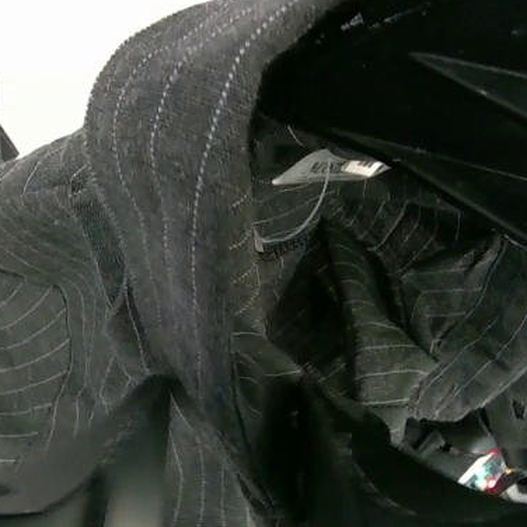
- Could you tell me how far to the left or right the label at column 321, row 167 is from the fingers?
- Right by 2.3 centimetres.
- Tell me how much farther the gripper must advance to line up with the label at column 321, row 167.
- Around 3.5 centimetres.
